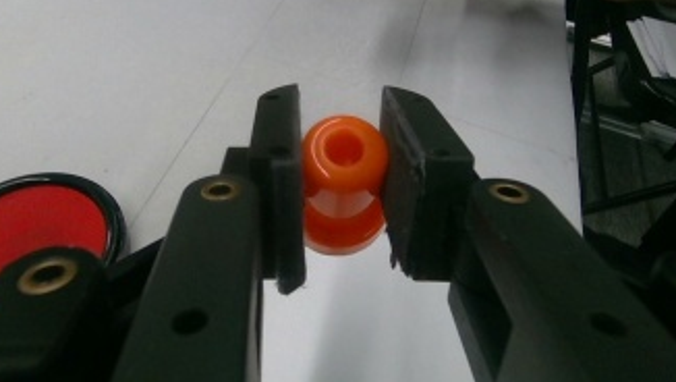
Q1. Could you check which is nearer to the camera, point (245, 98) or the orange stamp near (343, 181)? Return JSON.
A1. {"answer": "orange stamp near (343, 181)"}

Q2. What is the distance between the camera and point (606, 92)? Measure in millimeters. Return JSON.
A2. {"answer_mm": 1444}

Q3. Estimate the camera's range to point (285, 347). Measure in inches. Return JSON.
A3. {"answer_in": 6.8}

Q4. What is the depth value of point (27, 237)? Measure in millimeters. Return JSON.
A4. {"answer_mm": 164}

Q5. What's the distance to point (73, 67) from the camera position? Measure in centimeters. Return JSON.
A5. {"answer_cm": 23.2}

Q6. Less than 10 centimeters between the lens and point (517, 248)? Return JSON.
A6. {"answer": true}

